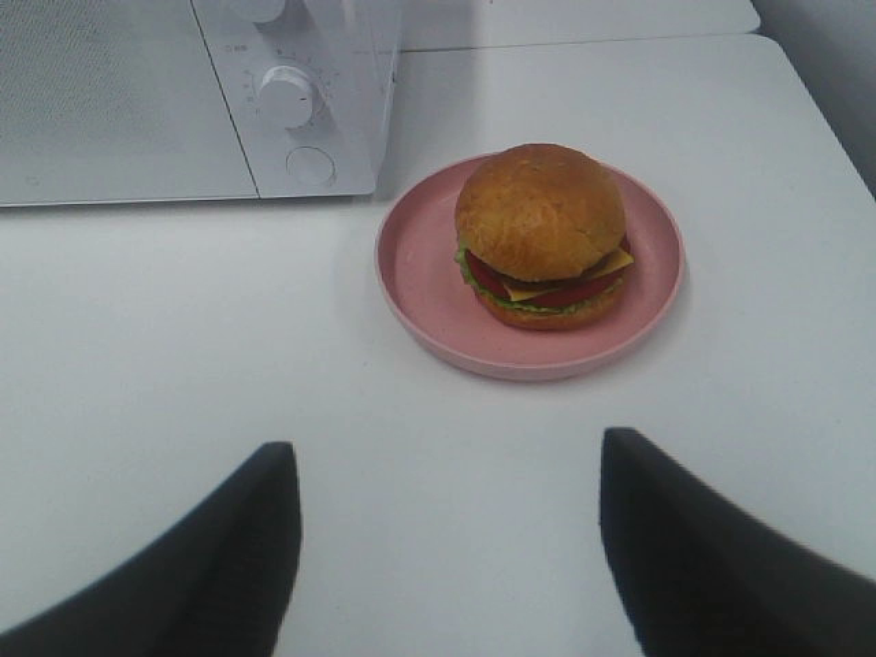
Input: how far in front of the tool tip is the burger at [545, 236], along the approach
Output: around 27.1 cm
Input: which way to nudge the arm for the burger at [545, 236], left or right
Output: right
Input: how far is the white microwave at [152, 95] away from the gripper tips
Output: around 43.2 cm
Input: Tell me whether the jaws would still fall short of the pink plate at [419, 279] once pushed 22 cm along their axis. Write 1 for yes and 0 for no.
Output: 1
